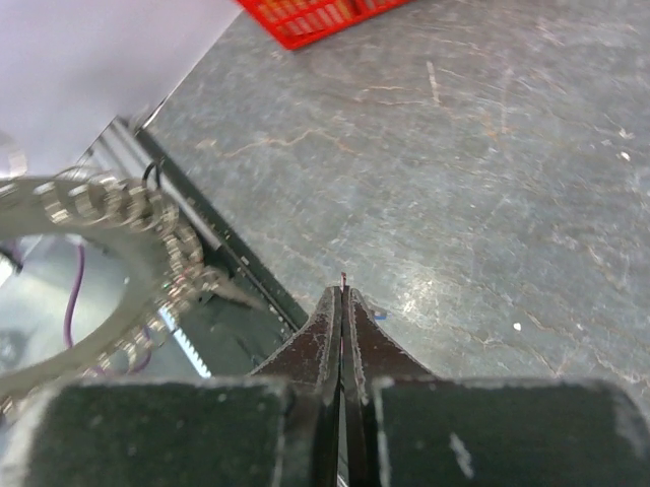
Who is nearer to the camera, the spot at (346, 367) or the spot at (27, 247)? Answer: the spot at (346, 367)
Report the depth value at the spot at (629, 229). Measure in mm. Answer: 403 millimetres
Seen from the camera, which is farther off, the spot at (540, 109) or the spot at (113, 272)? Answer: the spot at (113, 272)
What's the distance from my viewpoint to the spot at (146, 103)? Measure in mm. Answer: 810 millimetres
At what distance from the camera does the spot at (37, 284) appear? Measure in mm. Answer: 741 millimetres
